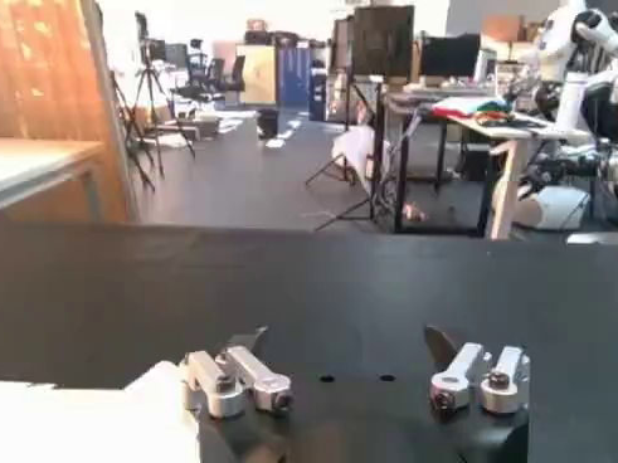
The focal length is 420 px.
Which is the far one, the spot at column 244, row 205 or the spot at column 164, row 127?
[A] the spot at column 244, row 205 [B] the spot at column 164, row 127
B
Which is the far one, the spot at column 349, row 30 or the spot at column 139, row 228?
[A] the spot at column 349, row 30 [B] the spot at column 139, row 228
A
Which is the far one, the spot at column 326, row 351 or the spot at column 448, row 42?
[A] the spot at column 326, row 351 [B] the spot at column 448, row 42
B
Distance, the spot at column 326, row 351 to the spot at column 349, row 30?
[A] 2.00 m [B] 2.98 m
B
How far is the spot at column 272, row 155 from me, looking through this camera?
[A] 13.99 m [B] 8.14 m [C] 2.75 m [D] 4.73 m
D
